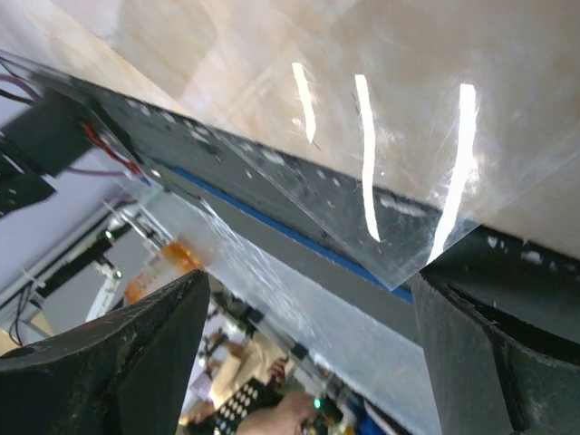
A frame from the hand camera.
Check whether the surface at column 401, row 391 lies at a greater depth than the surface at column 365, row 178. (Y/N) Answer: Y
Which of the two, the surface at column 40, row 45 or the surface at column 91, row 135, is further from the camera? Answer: The surface at column 91, row 135
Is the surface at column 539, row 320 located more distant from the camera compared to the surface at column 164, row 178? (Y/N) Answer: N
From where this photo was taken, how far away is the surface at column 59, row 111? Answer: Approx. 37.9 centimetres
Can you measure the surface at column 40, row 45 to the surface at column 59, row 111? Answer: Approx. 6.6 centimetres
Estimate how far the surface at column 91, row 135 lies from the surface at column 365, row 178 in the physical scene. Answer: Approx. 34.4 centimetres
